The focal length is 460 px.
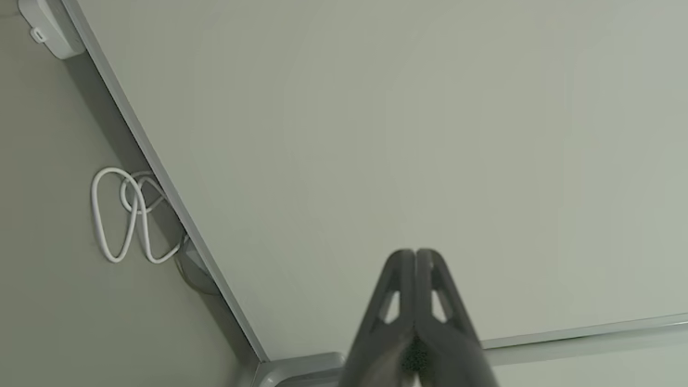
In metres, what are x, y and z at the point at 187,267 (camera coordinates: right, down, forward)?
(-0.289, 0.142, 0.907)

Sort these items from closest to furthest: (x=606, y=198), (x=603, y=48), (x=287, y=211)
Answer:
(x=603, y=48) < (x=606, y=198) < (x=287, y=211)

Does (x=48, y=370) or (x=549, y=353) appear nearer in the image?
(x=48, y=370)

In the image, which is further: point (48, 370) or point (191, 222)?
point (191, 222)

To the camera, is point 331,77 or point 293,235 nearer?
point 331,77

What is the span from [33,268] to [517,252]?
2.287 feet

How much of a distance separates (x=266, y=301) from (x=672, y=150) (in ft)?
2.45

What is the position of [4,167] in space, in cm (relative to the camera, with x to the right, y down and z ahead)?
(-41.4, -3.0, 62.9)

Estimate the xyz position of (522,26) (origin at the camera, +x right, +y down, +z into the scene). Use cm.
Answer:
(24.0, -22.7, 59.6)

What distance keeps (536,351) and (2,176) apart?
88.3 centimetres

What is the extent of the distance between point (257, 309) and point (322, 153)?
0.36 m

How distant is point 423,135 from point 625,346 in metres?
0.58

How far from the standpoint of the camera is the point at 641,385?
814 mm

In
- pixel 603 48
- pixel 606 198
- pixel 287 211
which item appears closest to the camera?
pixel 603 48

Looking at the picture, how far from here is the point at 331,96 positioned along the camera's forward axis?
690mm

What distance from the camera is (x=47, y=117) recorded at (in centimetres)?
70.7

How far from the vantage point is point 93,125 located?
0.78 metres

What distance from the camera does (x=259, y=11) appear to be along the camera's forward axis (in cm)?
65.8

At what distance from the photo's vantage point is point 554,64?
606 mm

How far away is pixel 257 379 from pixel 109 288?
383 millimetres

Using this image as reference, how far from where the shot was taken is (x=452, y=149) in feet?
2.25

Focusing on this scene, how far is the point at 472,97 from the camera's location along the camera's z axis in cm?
64.8

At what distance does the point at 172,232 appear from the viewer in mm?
899
